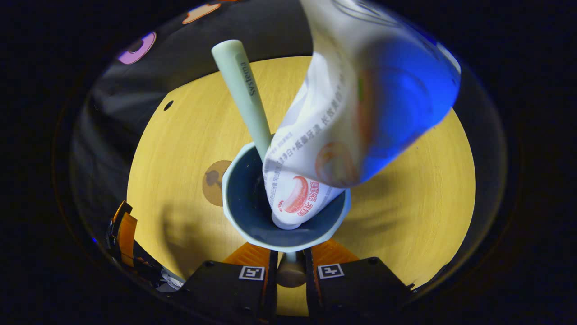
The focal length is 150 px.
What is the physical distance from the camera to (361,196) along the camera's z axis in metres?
0.182

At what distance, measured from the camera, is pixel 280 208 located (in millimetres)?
81

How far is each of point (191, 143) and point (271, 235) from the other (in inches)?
11.26

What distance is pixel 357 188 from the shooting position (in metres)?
0.186

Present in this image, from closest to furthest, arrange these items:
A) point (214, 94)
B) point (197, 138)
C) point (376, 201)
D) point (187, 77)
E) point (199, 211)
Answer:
1. point (376, 201)
2. point (199, 211)
3. point (197, 138)
4. point (214, 94)
5. point (187, 77)

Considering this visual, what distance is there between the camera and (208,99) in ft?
1.002

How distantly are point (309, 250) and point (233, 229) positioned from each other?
6.22 inches

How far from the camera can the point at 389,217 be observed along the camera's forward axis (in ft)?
0.532

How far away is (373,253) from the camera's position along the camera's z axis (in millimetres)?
147

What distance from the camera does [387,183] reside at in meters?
0.180

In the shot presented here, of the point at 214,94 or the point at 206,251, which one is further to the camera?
the point at 214,94

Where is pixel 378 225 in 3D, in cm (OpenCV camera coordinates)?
(13.2, 10.3, 16.2)

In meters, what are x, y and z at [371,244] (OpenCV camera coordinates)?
(0.122, 0.135, 0.153)

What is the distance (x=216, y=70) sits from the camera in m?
0.367

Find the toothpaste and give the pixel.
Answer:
(360, 113)

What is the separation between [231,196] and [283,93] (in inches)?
10.19

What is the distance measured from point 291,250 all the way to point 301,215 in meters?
0.027

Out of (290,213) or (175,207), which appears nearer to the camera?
(290,213)
